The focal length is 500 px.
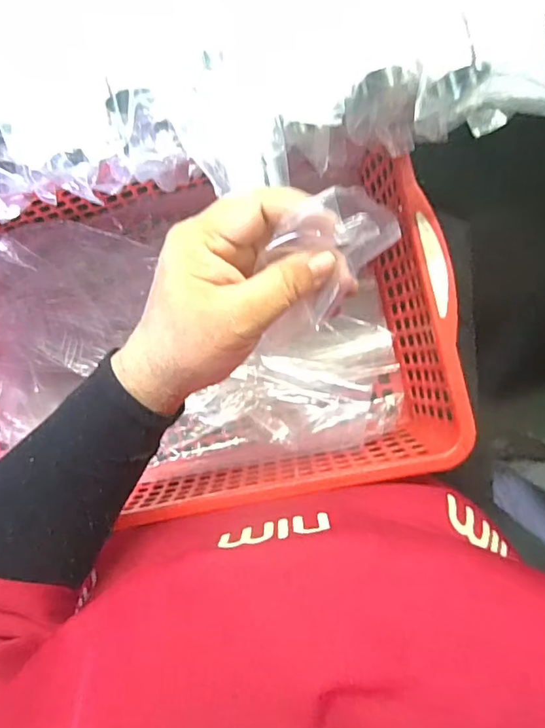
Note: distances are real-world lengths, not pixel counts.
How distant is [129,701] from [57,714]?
0.105 ft

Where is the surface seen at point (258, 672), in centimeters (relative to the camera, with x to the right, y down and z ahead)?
(-0.7, 12.5, 21.1)

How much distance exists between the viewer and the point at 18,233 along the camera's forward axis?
1.320 ft

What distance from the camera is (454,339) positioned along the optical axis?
34.3cm

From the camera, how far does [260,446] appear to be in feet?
1.40

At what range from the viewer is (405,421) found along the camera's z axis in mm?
424

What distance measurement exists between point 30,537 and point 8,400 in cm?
18.7

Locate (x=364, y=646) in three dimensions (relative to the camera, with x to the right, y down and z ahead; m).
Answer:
(0.035, 0.113, 0.215)

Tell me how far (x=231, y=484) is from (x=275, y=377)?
96mm

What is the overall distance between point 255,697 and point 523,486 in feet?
1.73

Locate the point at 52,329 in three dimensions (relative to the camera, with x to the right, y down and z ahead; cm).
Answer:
(-18.8, -3.0, 40.6)

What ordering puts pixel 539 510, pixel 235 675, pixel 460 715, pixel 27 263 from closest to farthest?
pixel 460 715
pixel 235 675
pixel 27 263
pixel 539 510

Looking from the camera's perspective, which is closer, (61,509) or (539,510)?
(61,509)

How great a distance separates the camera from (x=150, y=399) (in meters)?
0.25

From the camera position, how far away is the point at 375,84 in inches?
10.30

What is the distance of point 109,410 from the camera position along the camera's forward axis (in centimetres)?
25.6

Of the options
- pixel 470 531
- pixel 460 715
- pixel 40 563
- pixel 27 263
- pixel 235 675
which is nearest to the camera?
pixel 460 715

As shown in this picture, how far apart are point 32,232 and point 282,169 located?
257mm

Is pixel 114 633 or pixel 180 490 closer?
pixel 114 633

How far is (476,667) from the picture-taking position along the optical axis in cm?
19.9

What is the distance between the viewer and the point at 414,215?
0.34 m

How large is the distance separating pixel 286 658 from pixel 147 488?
22.1 centimetres
